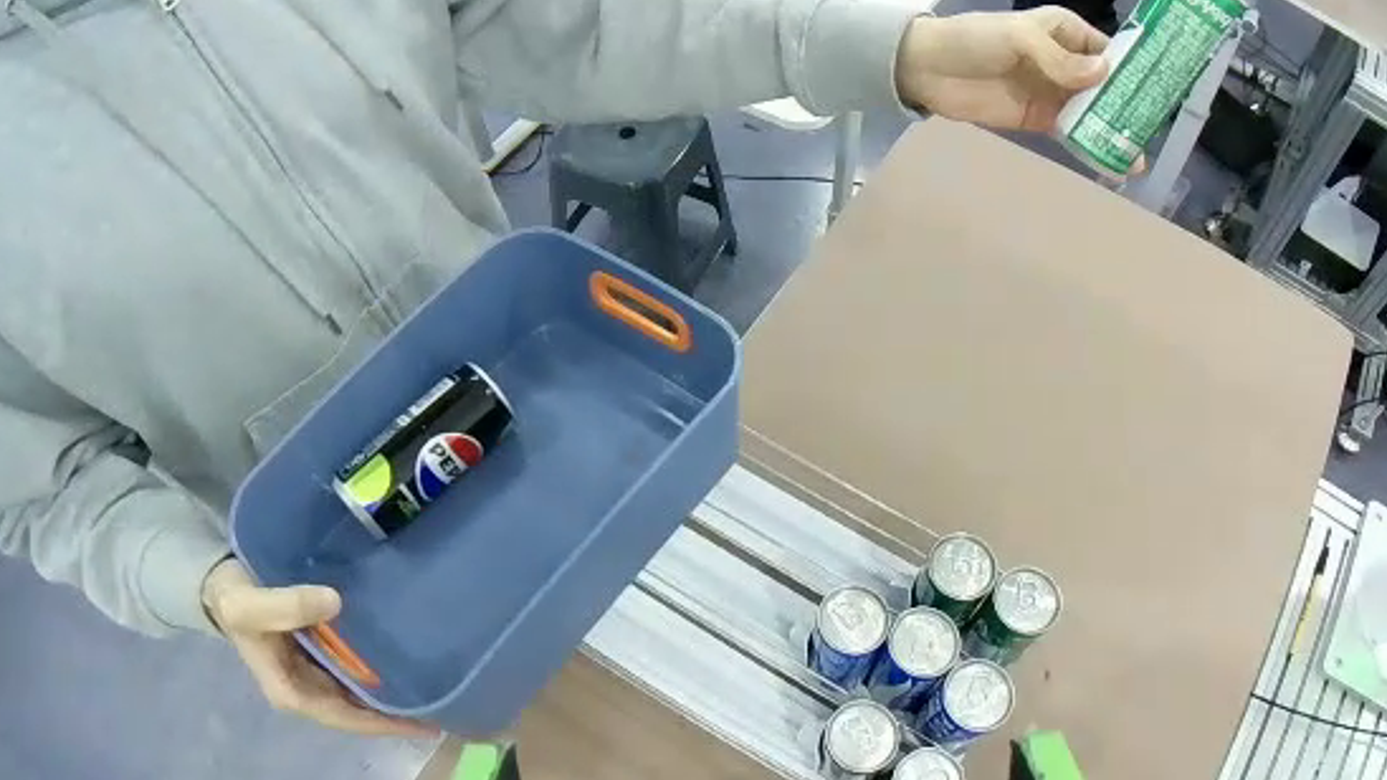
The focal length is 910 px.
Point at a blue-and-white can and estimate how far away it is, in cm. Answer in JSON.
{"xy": [851, 624], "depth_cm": 63.5}
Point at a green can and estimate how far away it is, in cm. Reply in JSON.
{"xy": [1178, 24], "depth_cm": 44.6}
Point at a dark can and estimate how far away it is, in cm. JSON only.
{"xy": [451, 426], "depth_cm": 53.5}
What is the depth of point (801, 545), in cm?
80.1
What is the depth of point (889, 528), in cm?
81.6
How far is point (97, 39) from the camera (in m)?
0.364
